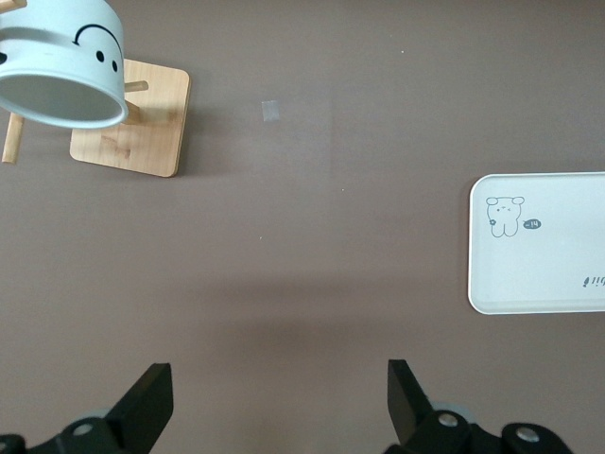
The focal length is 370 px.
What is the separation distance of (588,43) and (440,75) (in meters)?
0.224

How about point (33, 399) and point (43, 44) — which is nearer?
point (43, 44)

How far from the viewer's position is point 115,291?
1.899 ft

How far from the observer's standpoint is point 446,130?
0.556 m

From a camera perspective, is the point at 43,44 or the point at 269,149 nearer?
the point at 43,44

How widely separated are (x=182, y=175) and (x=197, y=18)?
0.233 metres

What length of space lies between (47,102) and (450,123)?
50.8cm

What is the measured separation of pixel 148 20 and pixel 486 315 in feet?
2.265

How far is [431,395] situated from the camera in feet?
1.953

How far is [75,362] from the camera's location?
590 millimetres

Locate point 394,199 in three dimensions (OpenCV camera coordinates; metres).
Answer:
(0.138, -0.050, 0.566)

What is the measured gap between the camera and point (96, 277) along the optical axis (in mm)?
577

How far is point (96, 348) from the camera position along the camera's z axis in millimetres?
588

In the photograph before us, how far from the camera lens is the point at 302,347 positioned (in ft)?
1.929

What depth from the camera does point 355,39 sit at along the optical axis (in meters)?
0.544

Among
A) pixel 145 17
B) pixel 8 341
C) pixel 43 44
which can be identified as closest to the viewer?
pixel 43 44

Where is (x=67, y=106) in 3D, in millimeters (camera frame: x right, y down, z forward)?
(-214, -112, 327)
